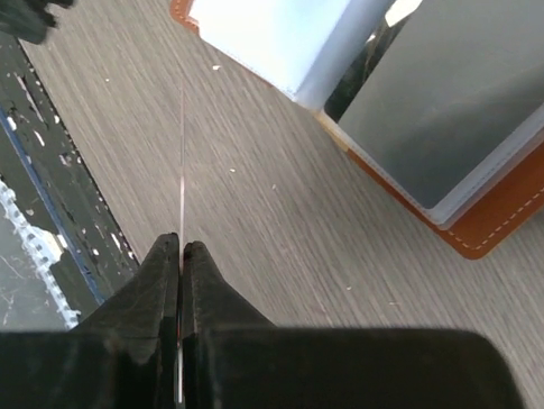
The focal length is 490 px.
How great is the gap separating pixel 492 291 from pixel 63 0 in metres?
0.183

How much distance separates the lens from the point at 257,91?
215 mm

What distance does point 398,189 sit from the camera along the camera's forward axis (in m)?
0.178

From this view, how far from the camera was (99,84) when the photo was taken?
267mm

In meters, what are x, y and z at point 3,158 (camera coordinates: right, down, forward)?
(-0.206, -0.035, 0.346)

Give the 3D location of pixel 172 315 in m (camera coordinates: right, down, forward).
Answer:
(-0.018, 0.020, 0.086)

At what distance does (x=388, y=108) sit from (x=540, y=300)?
86 millimetres

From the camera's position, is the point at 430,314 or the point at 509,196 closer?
the point at 509,196

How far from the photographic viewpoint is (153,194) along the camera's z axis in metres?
0.276

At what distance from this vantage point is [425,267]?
205 mm

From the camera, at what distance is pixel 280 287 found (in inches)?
9.81

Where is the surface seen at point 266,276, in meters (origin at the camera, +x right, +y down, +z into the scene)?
(-0.004, 0.037, 0.251)

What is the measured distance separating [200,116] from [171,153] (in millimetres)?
31

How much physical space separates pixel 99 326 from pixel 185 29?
0.177 m

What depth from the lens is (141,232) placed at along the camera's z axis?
29.3 cm

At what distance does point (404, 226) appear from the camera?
0.203 metres

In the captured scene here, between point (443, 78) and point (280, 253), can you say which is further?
point (280, 253)

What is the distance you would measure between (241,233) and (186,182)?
40mm

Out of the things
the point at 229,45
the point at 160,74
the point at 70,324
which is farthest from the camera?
the point at 70,324

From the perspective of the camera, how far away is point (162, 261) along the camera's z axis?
0.388 feet

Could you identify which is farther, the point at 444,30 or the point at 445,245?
the point at 445,245

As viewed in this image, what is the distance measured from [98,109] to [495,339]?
0.227m

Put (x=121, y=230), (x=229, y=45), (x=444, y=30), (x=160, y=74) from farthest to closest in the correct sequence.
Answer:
(x=121, y=230) > (x=160, y=74) > (x=229, y=45) > (x=444, y=30)
